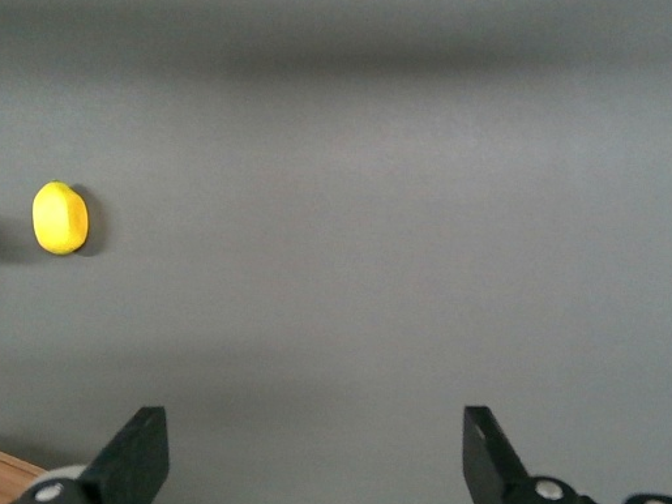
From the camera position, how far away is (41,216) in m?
0.558

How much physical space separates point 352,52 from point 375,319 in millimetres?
299

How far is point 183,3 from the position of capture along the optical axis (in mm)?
552

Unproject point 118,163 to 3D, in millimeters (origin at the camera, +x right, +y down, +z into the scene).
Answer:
(-241, -98, 575)

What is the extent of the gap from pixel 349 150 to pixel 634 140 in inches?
12.55

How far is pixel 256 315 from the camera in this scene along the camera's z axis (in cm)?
60.0

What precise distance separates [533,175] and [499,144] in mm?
52

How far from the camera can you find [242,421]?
620 mm

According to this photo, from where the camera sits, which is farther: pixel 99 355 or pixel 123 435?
pixel 99 355

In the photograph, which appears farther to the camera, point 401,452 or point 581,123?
point 401,452

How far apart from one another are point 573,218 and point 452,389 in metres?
0.243

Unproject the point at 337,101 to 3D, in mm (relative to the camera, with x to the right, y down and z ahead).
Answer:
(1, -166, 565)

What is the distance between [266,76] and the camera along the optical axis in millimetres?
562

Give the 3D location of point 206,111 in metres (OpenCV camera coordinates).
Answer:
(-0.142, -0.154, 0.567)

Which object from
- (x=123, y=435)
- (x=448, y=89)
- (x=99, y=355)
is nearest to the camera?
(x=123, y=435)

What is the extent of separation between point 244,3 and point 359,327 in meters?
0.379

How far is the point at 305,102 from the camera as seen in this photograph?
56.6 centimetres

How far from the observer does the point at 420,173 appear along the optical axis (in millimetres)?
577

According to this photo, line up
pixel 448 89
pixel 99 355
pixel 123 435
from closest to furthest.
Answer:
pixel 123 435
pixel 448 89
pixel 99 355

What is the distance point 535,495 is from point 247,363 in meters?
0.534

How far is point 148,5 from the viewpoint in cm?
55.2

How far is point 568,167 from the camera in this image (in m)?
0.576
